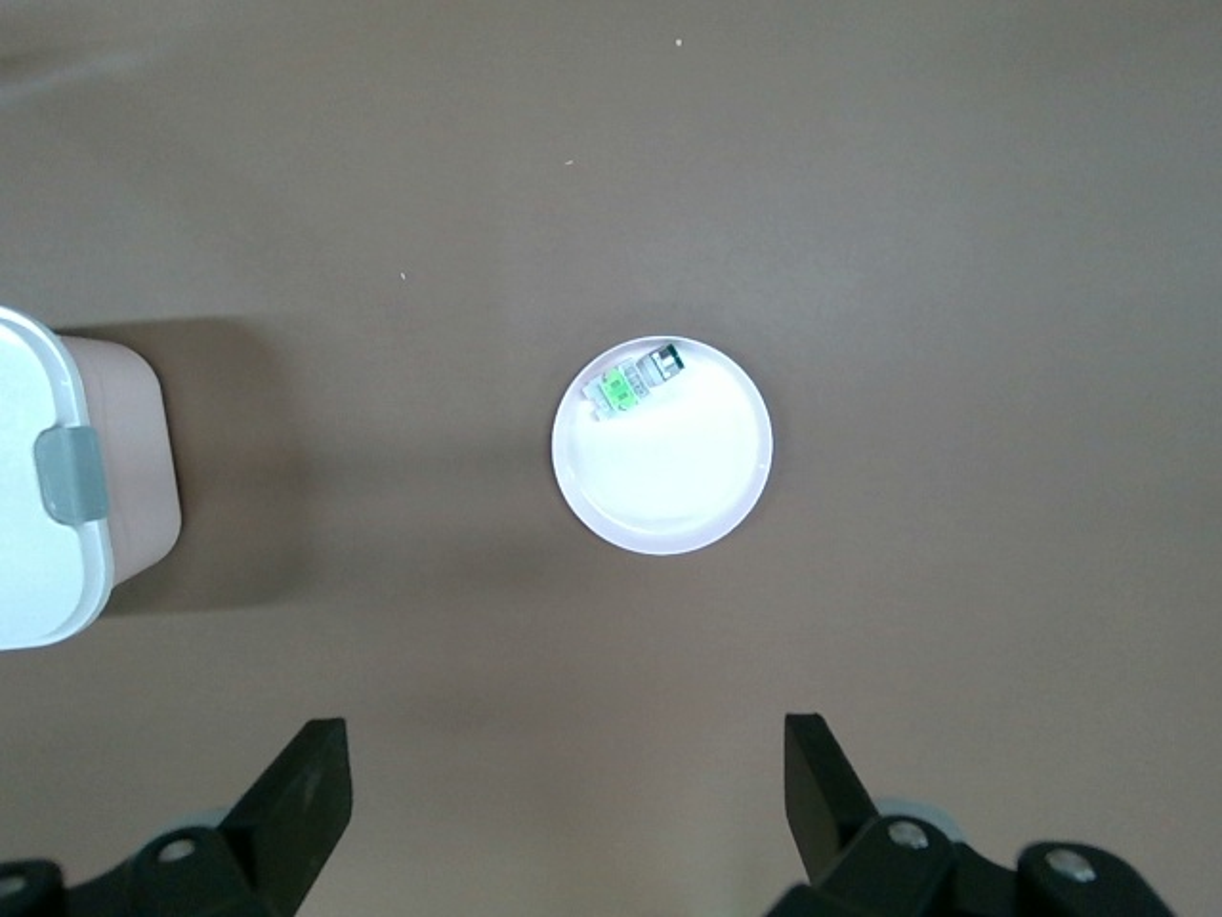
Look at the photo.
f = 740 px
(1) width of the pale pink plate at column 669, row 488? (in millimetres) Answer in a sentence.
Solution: Width-wise, the pale pink plate at column 669, row 488 comes in at 185 millimetres.
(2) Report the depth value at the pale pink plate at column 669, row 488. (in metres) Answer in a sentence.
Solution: The camera is separated from the pale pink plate at column 669, row 488 by 0.638 metres.
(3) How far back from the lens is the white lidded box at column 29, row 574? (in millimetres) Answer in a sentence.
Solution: Looking through the camera, the white lidded box at column 29, row 574 is about 503 millimetres away.
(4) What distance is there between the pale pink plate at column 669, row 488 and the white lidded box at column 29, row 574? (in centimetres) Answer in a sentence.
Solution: The distance separating the pale pink plate at column 669, row 488 and the white lidded box at column 29, row 574 is roughly 47.2 centimetres.
